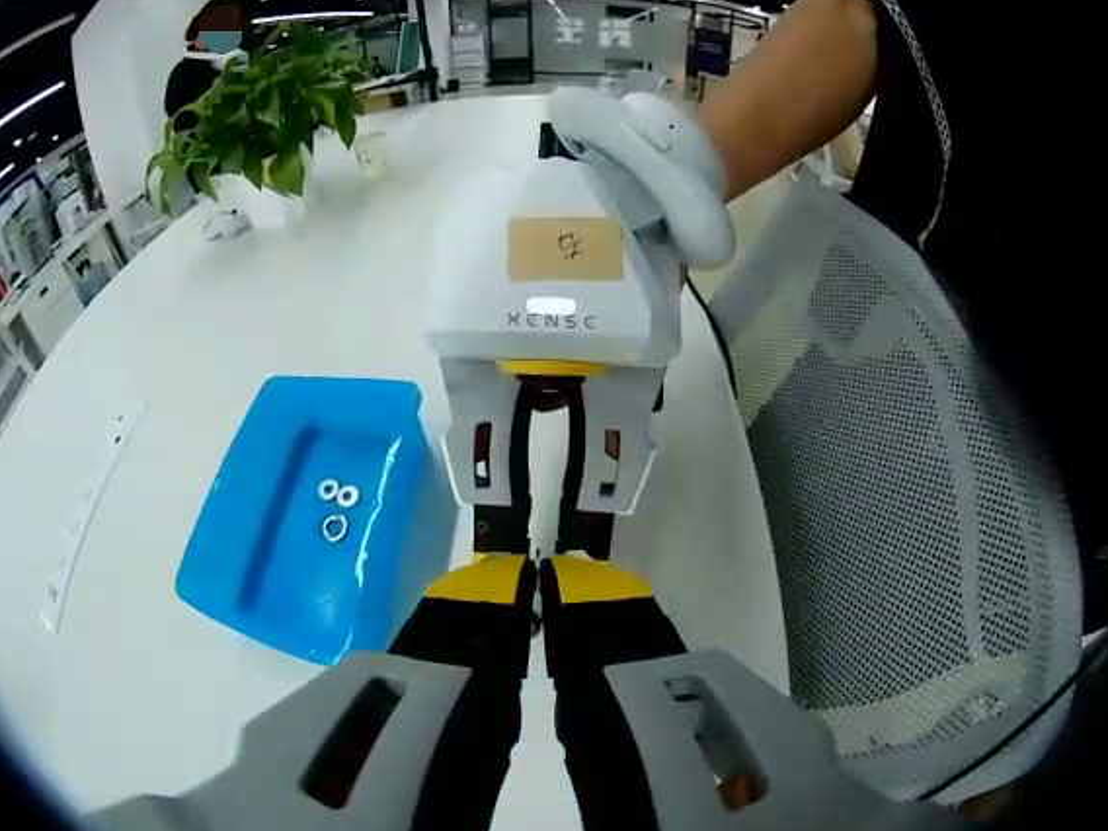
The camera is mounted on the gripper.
Looking at this picture, how long is the tan label located at (566, 248), in centimeters? Answer: approximately 2.5 centimeters
camera to the tan label located at (566, 248) distance pls
Use centimeters. Answer: approximately 8.7 centimeters
